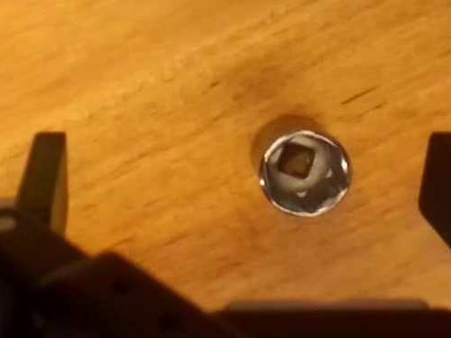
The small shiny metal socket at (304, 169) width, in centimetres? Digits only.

3.0

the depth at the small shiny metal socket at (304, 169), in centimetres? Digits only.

22.0

